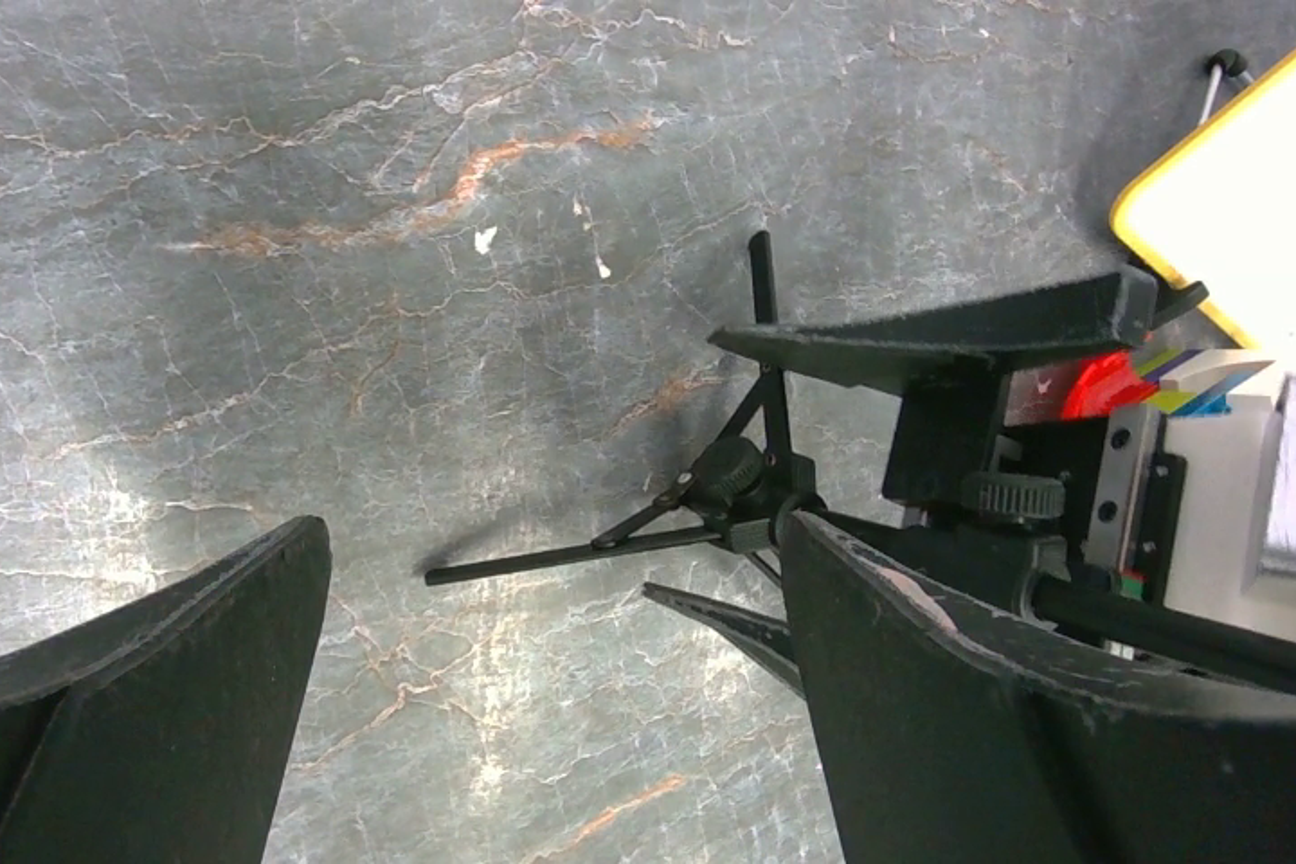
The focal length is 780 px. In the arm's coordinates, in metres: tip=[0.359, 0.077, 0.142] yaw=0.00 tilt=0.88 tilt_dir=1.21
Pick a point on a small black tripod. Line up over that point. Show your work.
Small black tripod: pixel (742, 485)
Where the gripper would land: (404, 462)
Error right in the picture ~ 0.101 m
Error up in the picture ~ -0.007 m
Picture right, in the arm's axes = (cos(yaw), sin(yaw)) = (cos(0.00), sin(0.00)) = (1.000, 0.000)
Picture up, in the arm's axes = (-sin(yaw), cos(yaw)) = (0.000, 1.000)
Move = error right * picture right + error up * picture up = 0.101 * (1.000, 0.000) + (-0.007) * (0.000, 1.000) = (0.101, -0.007) m
New position = tip + move = (0.359, 0.077) + (0.101, -0.007) = (0.460, 0.070) m
Length of the move = sqrt(0.101**2 + (-0.007)**2) = 0.101 m
Lined up to begin with (within 0.02 m)? 0.101 >= 0.02, so no
